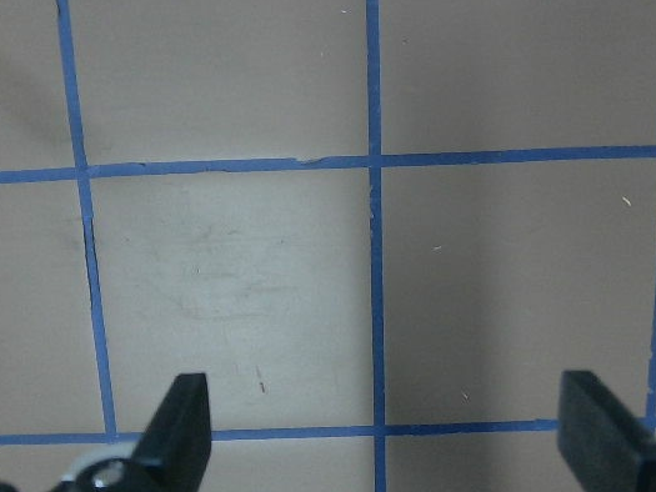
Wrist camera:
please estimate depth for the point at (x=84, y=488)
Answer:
Around 10 cm.
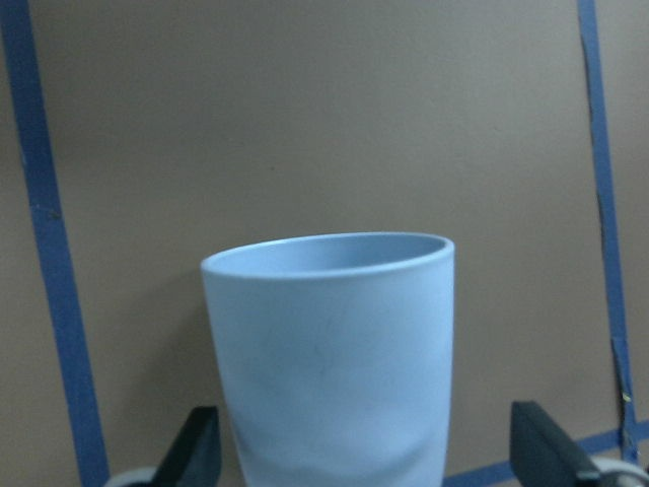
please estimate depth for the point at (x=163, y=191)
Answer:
Around 18 cm.
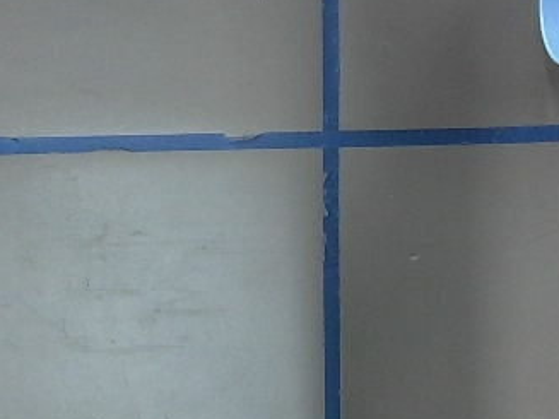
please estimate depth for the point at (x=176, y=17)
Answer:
Around 47 cm.
